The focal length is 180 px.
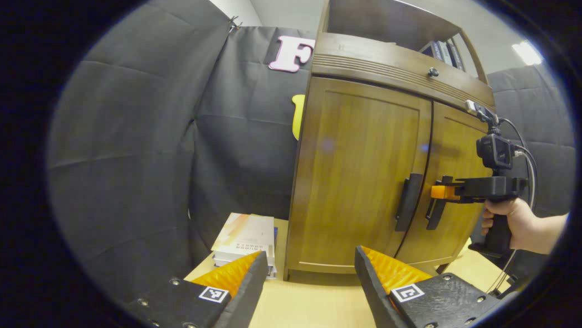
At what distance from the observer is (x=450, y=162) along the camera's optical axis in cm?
28.1

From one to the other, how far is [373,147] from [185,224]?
1.15 meters

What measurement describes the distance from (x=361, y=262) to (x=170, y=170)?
3.376ft

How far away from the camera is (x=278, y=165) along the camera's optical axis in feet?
3.50

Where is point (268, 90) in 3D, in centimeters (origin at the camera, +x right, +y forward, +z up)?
(-15.5, 104.8, 53.4)

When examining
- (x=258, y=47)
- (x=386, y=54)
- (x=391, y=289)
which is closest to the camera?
(x=391, y=289)

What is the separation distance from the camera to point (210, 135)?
1.07 meters

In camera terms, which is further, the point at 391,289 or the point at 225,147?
the point at 225,147

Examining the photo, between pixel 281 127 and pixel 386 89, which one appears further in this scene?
pixel 281 127

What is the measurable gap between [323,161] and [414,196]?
7.79 inches

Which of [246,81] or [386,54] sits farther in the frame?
[246,81]

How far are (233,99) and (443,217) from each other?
1.24 metres

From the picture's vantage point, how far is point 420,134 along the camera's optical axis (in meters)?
0.29

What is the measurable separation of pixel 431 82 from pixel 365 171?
29.3 cm

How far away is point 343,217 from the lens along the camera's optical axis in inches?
13.65

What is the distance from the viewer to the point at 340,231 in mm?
353

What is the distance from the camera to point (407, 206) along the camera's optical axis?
282 mm

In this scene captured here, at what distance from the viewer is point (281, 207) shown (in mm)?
1093

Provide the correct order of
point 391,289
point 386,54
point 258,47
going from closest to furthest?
point 391,289, point 386,54, point 258,47

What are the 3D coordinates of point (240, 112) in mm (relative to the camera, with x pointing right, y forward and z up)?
(-327, 1059, 368)

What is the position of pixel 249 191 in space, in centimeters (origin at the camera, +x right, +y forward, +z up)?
(-26.7, 111.1, -19.9)

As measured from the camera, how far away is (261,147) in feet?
3.50

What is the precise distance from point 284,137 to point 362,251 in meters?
0.96
